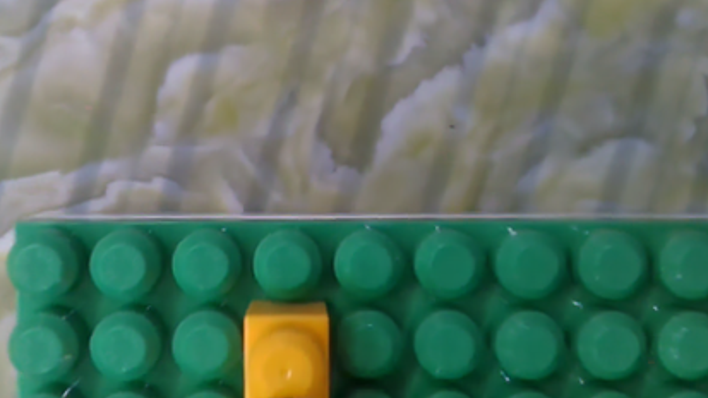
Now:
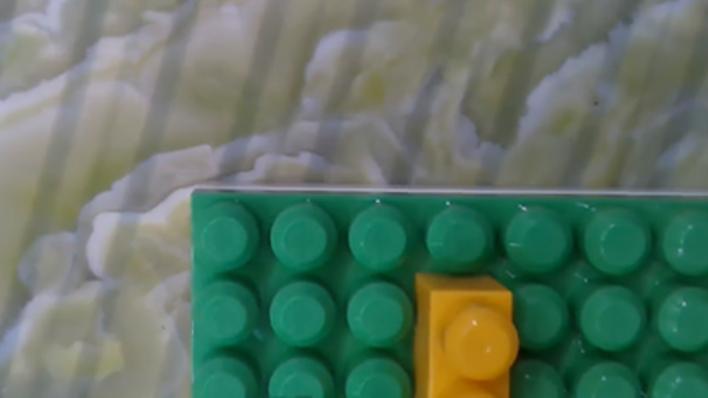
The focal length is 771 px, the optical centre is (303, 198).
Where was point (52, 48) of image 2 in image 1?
out of view
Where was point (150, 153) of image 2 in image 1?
out of view
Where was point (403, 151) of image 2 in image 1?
[258, 176]
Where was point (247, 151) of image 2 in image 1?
[98, 177]
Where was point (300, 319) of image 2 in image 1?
[120, 351]
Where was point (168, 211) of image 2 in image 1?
hidden
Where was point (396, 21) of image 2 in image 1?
[248, 45]
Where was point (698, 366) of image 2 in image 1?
[543, 395]
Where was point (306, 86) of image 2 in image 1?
[157, 111]
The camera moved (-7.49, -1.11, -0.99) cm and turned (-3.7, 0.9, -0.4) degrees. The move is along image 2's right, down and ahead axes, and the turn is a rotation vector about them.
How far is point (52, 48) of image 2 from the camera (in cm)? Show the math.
In image 1: out of view, so can't triangulate
Estimated depth ≈ 36.2 cm
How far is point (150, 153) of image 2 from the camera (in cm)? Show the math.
In image 1: out of view, so can't triangulate
Estimated depth ≈ 36.9 cm
